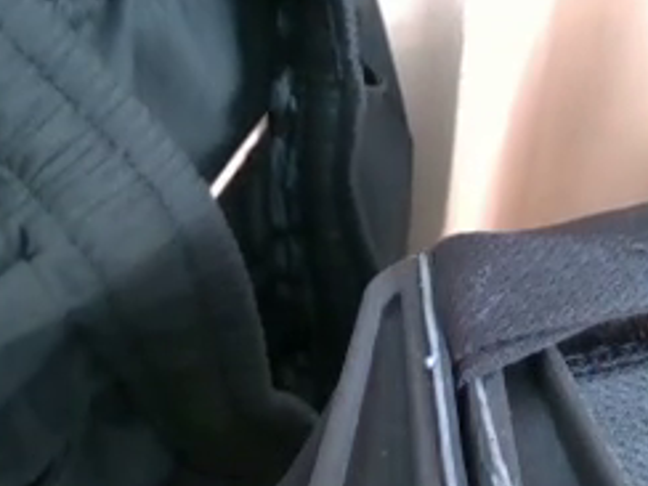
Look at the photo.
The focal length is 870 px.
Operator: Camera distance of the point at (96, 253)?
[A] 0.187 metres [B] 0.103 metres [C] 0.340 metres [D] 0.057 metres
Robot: [A] 0.187 metres
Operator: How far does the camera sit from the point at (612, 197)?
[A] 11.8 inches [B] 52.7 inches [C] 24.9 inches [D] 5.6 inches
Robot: [C] 24.9 inches
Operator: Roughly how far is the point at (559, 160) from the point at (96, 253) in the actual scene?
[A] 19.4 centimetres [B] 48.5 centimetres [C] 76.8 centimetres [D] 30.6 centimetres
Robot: [B] 48.5 centimetres
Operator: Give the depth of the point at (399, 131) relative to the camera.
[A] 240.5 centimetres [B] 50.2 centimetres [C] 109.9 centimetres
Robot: [B] 50.2 centimetres
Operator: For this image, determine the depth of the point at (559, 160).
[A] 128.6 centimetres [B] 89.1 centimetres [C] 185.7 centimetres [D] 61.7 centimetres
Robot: [D] 61.7 centimetres
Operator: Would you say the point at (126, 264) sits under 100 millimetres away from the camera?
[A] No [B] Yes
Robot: [A] No
